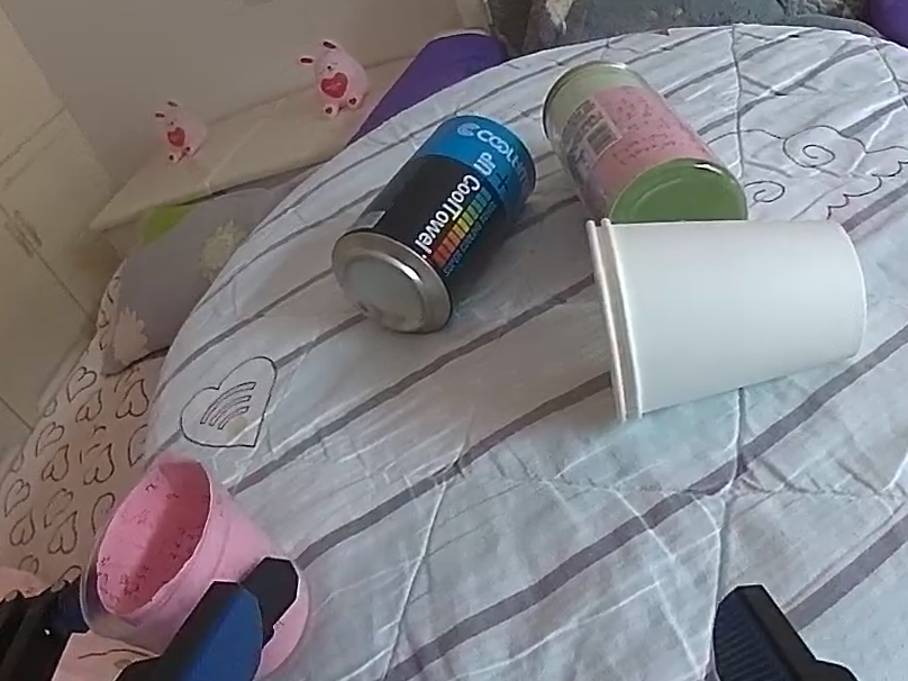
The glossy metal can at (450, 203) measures 6.0 cm across.
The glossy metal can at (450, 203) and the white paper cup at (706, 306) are 15.0 cm apart.
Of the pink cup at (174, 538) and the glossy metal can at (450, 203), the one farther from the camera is the glossy metal can.
